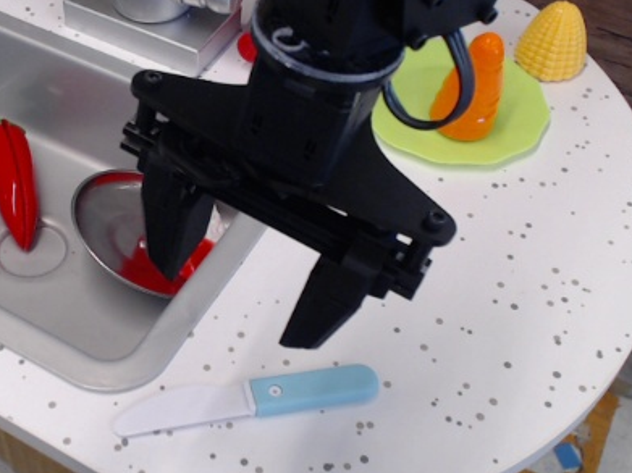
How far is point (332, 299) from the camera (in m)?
0.289
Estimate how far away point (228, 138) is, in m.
0.282
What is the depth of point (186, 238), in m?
0.333
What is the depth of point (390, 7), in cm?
23.3
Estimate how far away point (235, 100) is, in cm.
29.4
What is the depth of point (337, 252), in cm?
28.3
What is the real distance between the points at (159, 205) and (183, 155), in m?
0.019
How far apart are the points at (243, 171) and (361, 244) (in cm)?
4.3
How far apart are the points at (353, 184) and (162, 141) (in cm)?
5.9
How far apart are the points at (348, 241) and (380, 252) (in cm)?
1.1
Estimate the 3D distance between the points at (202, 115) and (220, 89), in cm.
1.4
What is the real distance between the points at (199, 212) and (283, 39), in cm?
10.2
